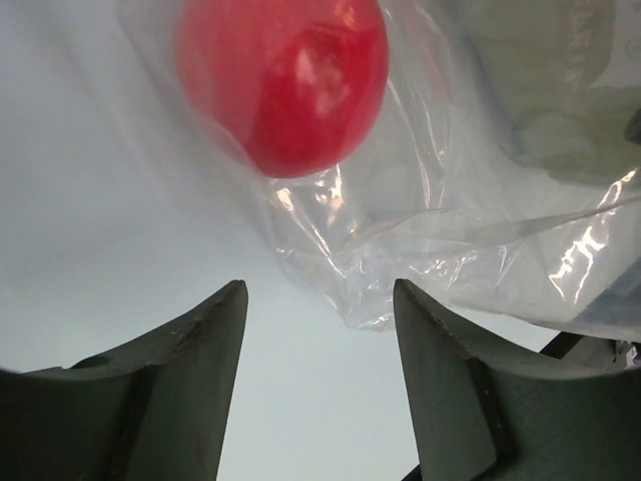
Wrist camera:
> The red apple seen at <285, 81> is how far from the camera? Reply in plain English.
About 12.8 cm.
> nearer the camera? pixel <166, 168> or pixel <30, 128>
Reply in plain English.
Pixel <30, 128> is closer.
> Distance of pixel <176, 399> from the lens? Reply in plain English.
About 8.1 cm.
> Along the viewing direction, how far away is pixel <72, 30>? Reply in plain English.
Roughly 14.2 cm from the viewpoint.
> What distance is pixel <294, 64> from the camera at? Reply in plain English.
The depth is 12.6 cm.
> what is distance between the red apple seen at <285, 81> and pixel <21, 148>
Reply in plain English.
10.0 cm
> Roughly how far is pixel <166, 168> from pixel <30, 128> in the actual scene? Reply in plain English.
~4.8 cm
